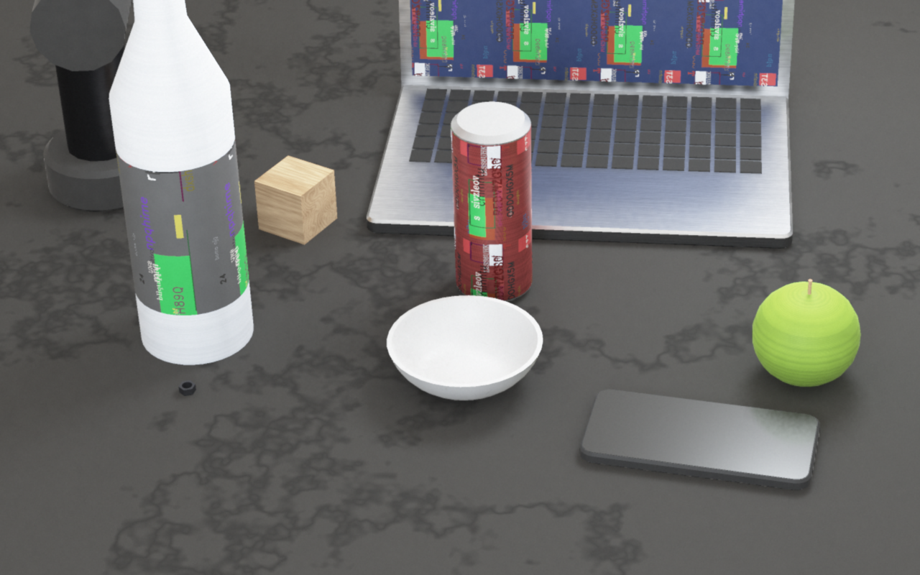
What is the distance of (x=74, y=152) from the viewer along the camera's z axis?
1.580 m

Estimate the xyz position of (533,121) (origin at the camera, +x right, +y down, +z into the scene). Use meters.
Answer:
(0.057, -0.129, 1.652)

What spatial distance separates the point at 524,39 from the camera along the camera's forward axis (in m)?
1.676

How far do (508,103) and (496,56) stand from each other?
0.040m

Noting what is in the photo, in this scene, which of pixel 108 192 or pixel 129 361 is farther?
pixel 108 192

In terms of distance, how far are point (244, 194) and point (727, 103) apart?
0.382 m

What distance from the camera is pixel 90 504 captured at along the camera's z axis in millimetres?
1306

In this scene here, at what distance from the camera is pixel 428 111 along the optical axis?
1.670 meters

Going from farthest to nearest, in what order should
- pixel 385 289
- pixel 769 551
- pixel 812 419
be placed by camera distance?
pixel 385 289 → pixel 812 419 → pixel 769 551

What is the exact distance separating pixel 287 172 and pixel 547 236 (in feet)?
0.633

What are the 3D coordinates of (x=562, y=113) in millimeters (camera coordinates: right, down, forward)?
(80, -135, 1660)

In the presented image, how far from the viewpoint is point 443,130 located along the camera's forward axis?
5.392 feet

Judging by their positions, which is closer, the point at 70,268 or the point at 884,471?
the point at 884,471

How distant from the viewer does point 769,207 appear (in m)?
1.542

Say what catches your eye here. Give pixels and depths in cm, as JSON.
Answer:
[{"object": "cube", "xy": [296, 200], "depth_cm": 152.1}, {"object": "nut", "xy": [187, 388], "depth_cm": 139.3}]

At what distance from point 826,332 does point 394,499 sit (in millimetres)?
291

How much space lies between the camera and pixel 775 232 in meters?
1.515

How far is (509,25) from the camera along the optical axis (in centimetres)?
167.2
